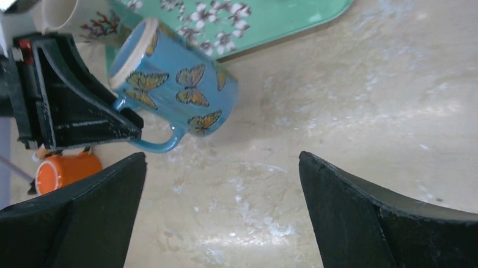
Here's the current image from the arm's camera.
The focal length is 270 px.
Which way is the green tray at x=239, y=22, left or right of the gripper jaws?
Right.

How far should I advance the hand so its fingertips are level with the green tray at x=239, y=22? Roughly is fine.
~0.31 m.

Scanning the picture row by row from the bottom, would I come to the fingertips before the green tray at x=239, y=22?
Yes.

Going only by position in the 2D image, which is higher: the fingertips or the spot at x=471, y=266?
The fingertips.

